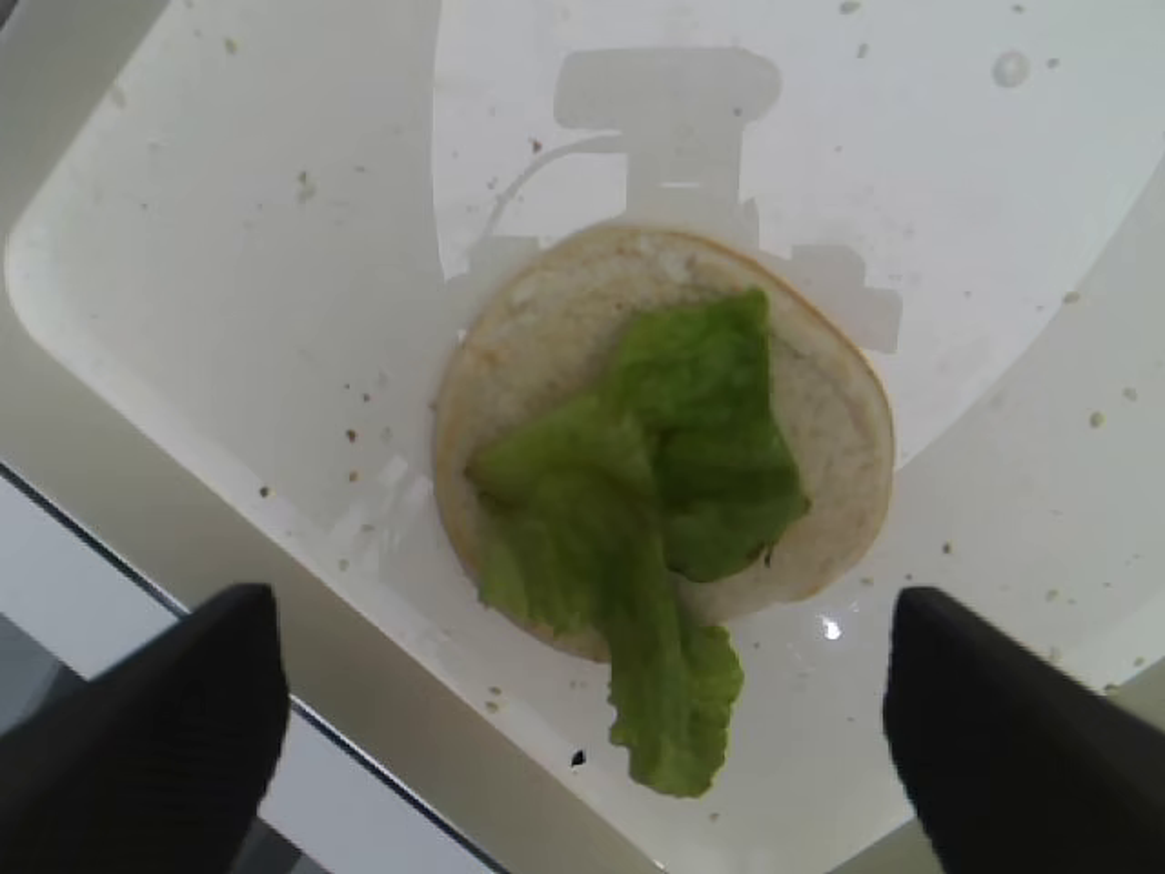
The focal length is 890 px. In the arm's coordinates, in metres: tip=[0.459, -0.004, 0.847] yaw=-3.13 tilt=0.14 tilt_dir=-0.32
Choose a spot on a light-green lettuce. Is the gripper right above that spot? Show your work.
Light-green lettuce: at (636, 474)
Where the gripper would land: (615, 523)
Gap right in the picture ≈ 0.004 m
Gap up in the picture ≈ 0.010 m
Picture right, in the arm's axes = (cos(yaw), sin(yaw)) = (cos(-3.13), sin(-3.13)) = (-1.000, -0.012)
Picture up, in the arm's axes = (-sin(yaw), cos(yaw)) = (0.012, -1.000)
Move = gap right × picture right + gap up × picture up = 0.004 × (-1.000, -0.012) + 0.010 × (0.012, -1.000) = (-0.004, -0.010) m
Goal = tip + move = (0.459, -0.004) + (-0.004, -0.010) = (0.455, -0.014) m
Distance to move = √((-0.004)² + (-0.010)²) = 0.011 m
Lined up (within 0.02 m)? 0.011 < 0.02, so yes
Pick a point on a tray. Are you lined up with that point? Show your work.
Tray: at (257, 237)
Where the gripper would land: (615, 523)
Gap right in the picture ≈ -0.075 m
Gap up in the picture ≈ 0.044 m
Picture right, in the arm's axes = (cos(yaw), sin(yaw)) = (cos(-3.13), sin(-3.13)) = (-1.000, -0.012)
Picture up, in the arm's axes = (-sin(yaw), cos(yaw)) = (0.012, -1.000)
Move = gap right × picture right + gap up × picture up = -0.075 × (-1.000, -0.012) + 0.044 × (0.012, -1.000) = (0.076, -0.043) m
Goal = tip + move = (0.459, -0.004) + (0.076, -0.043) = (0.535, -0.047) m
Distance to move = √(0.076² + (-0.043)²) = 0.087 m
Lined up (within 0.02 m)? 0.087 ≥ 0.02, so no
